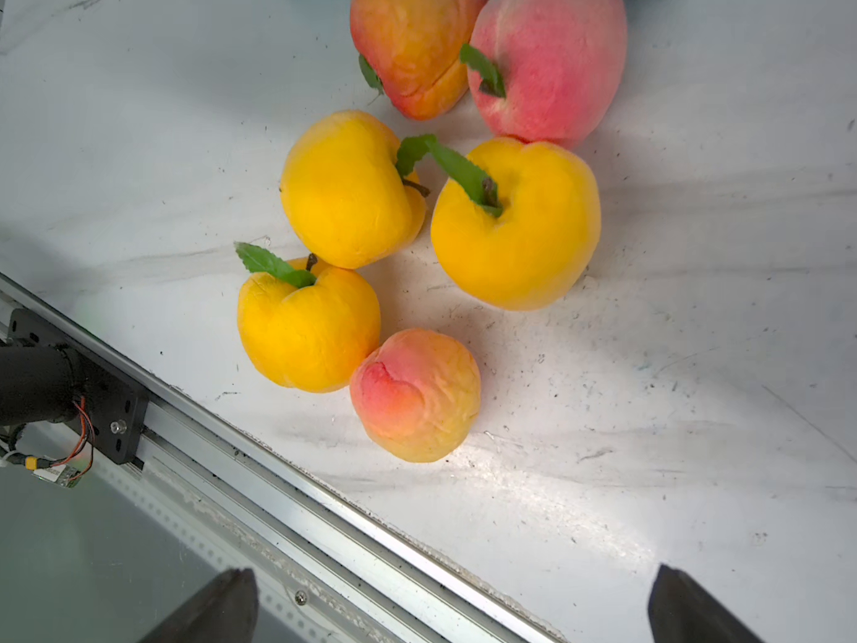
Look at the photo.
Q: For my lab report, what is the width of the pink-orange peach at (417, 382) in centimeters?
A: My estimate is 6.4 cm.
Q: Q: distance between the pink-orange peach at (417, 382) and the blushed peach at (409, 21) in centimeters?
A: About 16.2 cm.
